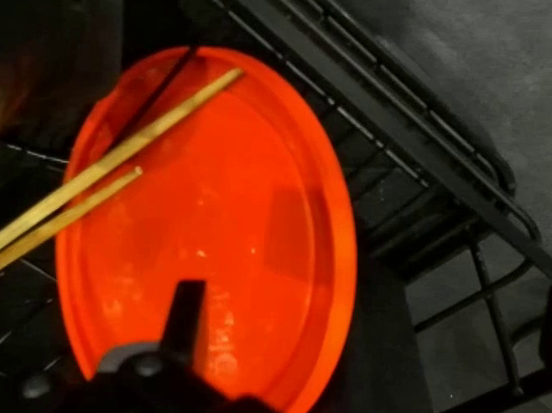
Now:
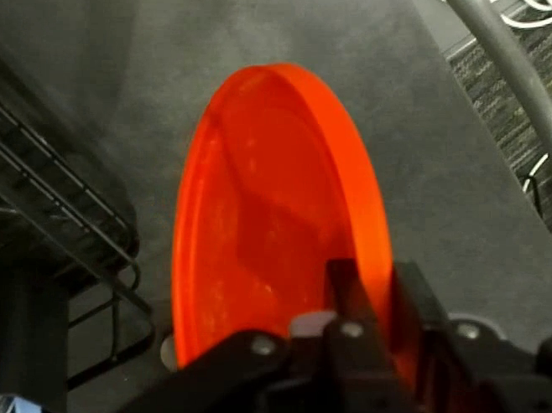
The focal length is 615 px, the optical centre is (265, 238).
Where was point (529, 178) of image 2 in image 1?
out of view
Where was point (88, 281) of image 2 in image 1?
[427, 261]
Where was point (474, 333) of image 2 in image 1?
on the gripper
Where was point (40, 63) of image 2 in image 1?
out of view
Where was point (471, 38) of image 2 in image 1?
out of view
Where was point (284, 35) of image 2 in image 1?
out of view
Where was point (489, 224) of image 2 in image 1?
out of view
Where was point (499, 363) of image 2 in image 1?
on the gripper
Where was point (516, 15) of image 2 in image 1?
out of view
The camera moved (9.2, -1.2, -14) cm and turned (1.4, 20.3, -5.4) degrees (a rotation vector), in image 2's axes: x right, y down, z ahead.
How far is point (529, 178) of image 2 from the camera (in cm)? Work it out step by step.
In image 1: out of view, so can't triangulate
Estimated depth ≈ 154.9 cm
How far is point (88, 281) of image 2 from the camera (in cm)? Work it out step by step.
In image 1: (427, 261)
Lens distortion: small
Without the rotation = (427, 261) rotated by (-1.4, -20.3, 5.4) degrees = (202, 280)
Shift in x = 202 − 88 = 114 px
Pixels from centre = 202 − 265 = -63 px
Depth = (focal length × move right − pixels from centre × move ahead) / shift = (615 × 9.2 − (-63) × (-14)) / 114 = (5658 − 882) / 114 = 4776 / 114 = 41.9 cm
